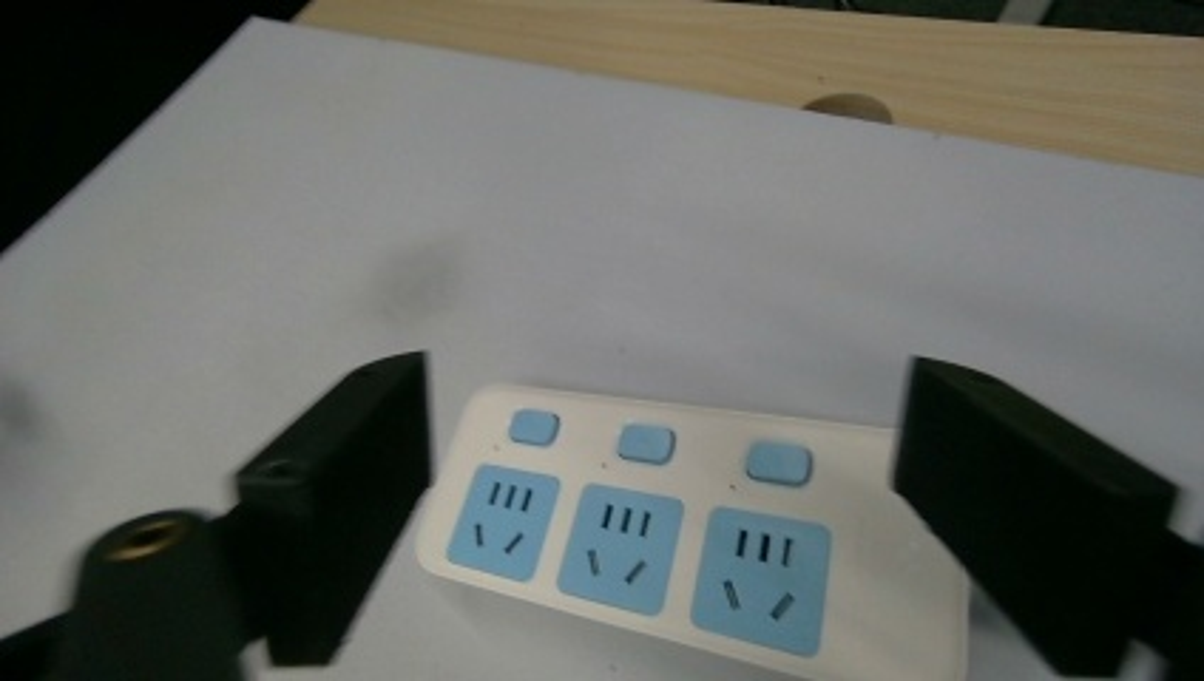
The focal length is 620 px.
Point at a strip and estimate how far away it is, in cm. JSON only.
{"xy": [682, 534], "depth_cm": 18.1}
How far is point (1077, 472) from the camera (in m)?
0.066
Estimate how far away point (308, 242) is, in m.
0.366
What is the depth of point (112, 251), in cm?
44.2
